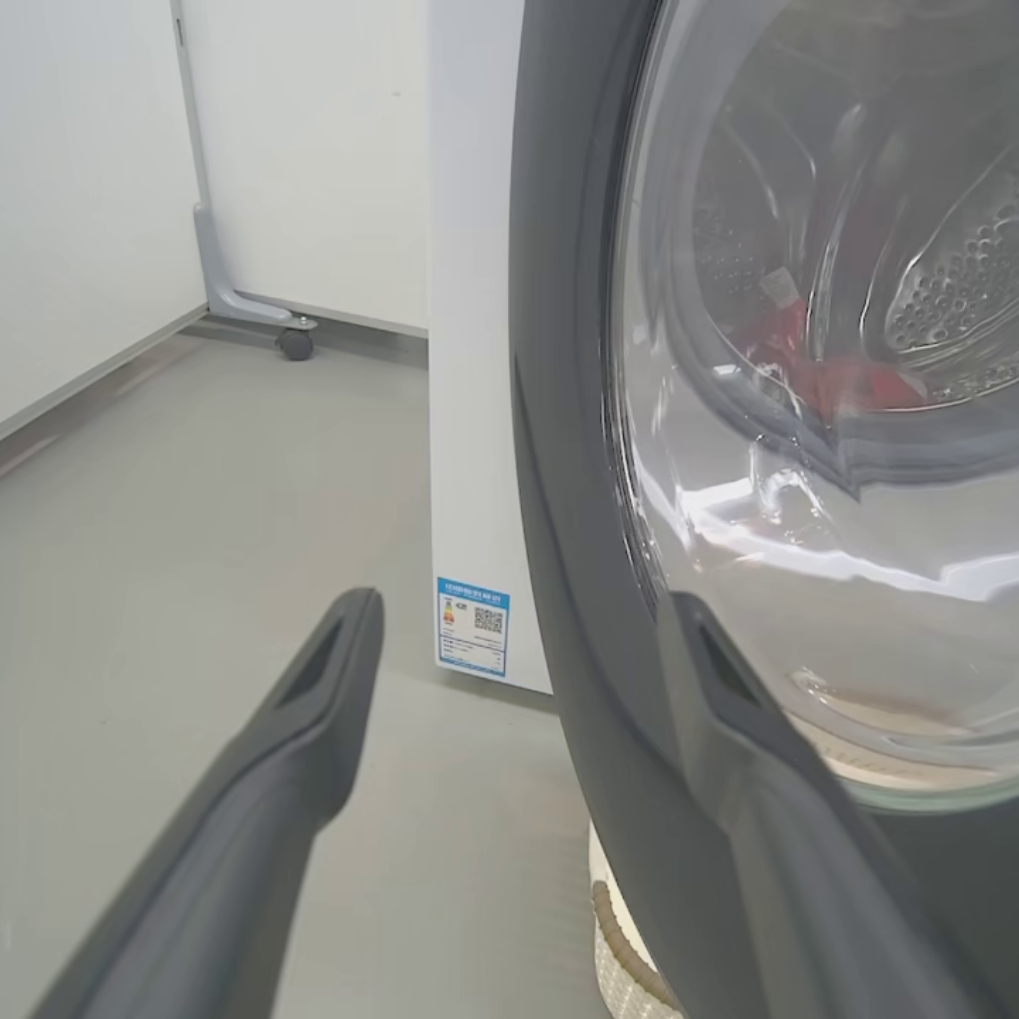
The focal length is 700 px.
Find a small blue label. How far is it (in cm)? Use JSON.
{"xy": [473, 626], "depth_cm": 58.4}
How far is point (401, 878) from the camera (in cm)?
49.9
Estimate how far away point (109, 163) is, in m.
0.87
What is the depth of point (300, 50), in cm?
88.4
